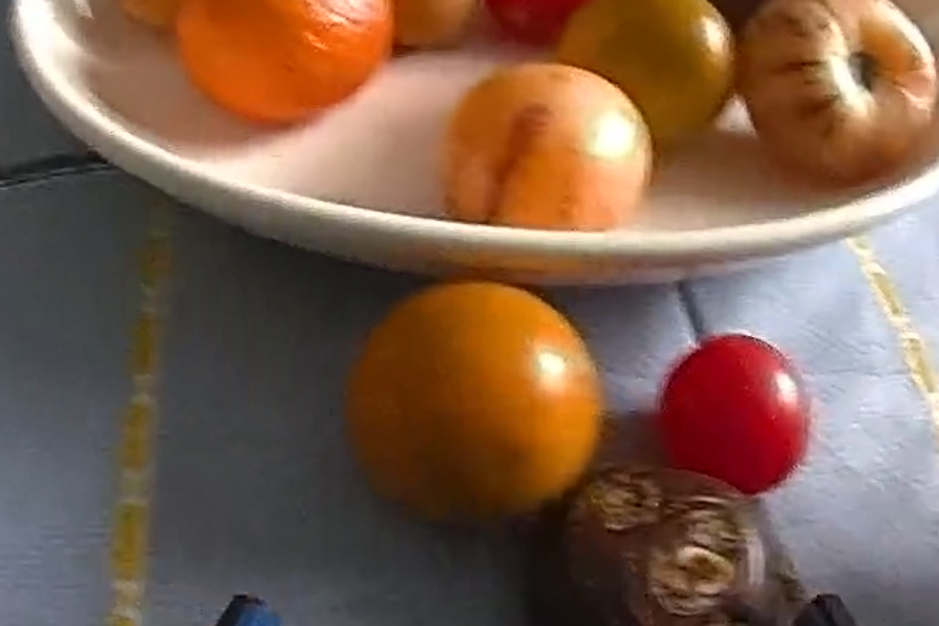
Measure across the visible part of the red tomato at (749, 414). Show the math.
Actual span ≈ 2.6 cm
Endpoints: (665, 383), (808, 436)
Span in pixels = sqrt((808 - 665)^2 + (436 - 383)^2) = 153 px
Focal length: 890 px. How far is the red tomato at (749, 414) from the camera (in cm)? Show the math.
Distance from the camera = focal length * actual span / span in pixels = 890 * 2.6 / 153 = 15.1 cm
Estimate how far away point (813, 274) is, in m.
0.191
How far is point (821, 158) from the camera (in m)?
0.175
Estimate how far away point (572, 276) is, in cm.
14.4
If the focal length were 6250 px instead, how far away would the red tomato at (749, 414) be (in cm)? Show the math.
Distance from the camera = focal length * actual span / span in pixels = 6250 * 2.6 / 153 = 106.2 cm
